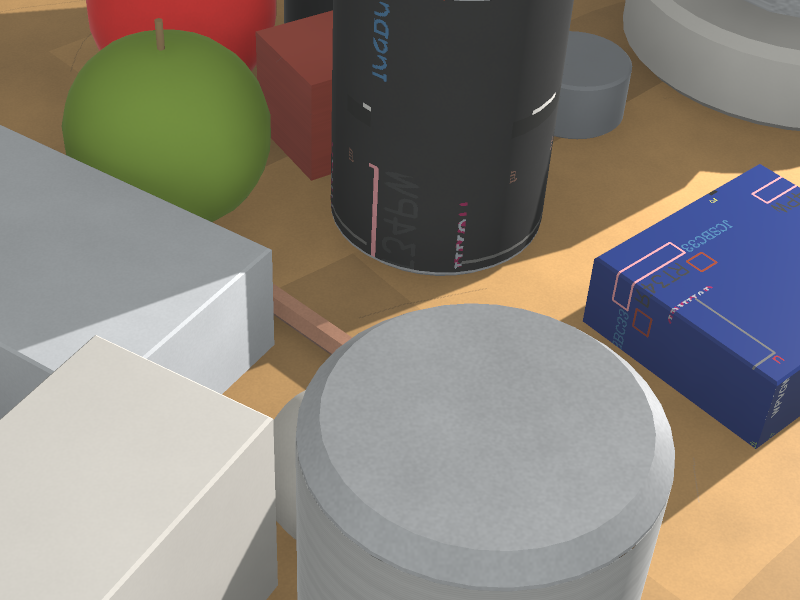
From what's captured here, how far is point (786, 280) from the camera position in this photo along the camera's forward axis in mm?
406

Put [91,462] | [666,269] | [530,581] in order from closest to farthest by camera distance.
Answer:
[530,581] → [91,462] → [666,269]

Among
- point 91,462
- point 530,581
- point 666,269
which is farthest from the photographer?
point 666,269

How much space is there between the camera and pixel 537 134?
0.416m

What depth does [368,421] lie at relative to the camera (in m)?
0.226

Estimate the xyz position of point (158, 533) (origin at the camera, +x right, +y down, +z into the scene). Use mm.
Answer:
(-51, 49, 278)

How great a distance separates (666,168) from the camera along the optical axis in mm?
495

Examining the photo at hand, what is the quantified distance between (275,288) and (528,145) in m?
0.092

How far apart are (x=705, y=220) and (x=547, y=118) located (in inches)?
2.42

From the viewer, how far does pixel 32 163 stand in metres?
0.413

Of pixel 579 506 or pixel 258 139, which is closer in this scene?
pixel 579 506

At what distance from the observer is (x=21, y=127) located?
497mm

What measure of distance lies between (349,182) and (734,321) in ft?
0.427

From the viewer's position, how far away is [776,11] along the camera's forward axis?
0.515 m

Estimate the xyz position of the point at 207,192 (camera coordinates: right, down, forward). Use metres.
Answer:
(-0.062, -0.034, 0.424)

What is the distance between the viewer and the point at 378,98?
0.401 metres

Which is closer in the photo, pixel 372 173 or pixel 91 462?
pixel 91 462

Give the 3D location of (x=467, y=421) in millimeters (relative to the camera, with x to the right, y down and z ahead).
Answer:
(12, 21, 227)

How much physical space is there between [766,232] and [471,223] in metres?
0.094

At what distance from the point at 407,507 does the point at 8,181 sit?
238mm

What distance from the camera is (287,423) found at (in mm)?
336

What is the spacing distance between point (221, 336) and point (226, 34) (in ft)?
0.473
